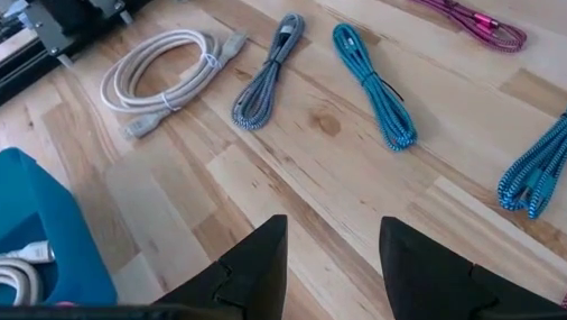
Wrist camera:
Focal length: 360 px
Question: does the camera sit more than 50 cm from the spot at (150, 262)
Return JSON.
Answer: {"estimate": false}

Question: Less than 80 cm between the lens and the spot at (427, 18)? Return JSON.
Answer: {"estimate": true}

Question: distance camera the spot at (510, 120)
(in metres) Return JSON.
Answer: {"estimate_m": 0.277}

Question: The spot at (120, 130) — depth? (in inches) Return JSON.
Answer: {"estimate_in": 16.9}

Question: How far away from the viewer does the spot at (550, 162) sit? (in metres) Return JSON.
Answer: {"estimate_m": 0.238}

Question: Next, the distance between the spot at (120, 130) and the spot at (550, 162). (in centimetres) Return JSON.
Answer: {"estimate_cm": 42.0}

